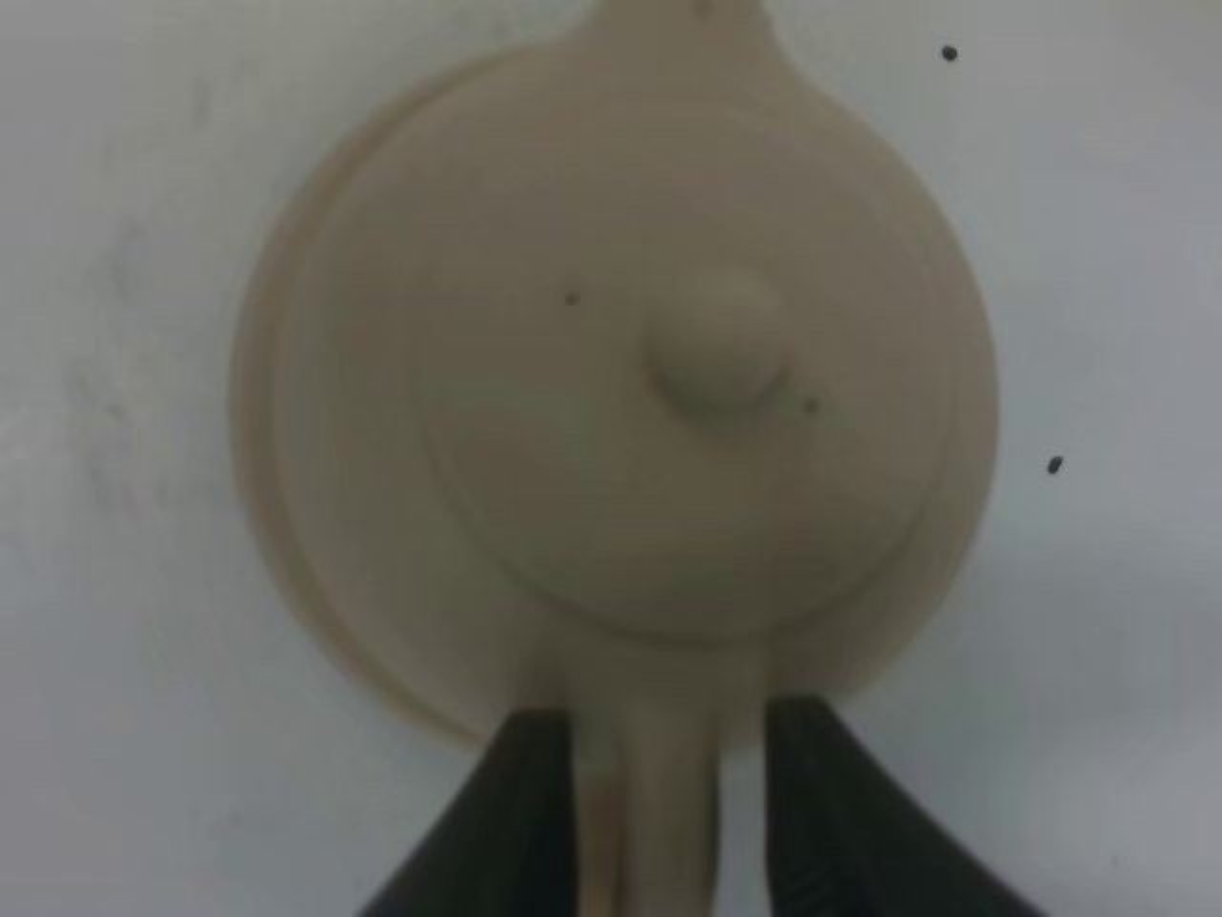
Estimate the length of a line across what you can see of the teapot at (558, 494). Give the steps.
Real size ≈ 12.3 cm
Endpoints: (368, 685), (896, 157)
Size in pixels = sqrt((896 - 368)^2 + (685 - 157)^2) = 747 px
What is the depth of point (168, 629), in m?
0.17
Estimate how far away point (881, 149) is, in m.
0.20
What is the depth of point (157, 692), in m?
0.17
